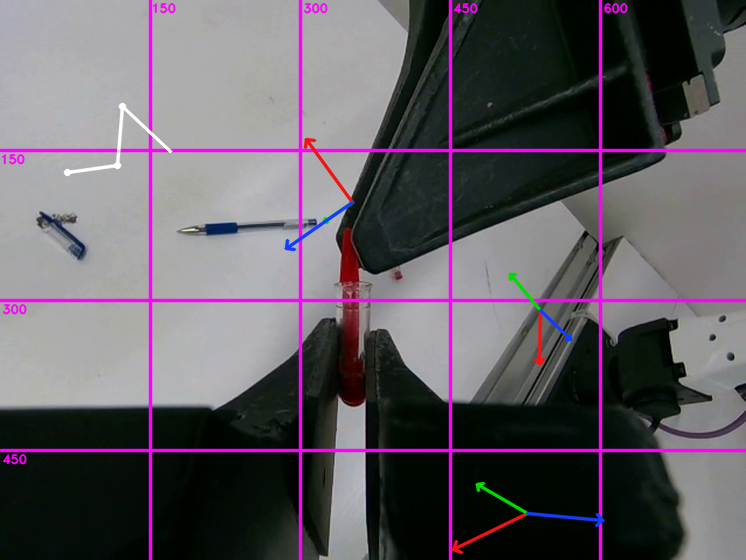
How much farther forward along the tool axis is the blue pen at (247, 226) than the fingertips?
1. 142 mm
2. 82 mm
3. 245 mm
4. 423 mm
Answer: 3
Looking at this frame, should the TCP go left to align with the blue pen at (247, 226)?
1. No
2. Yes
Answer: 2
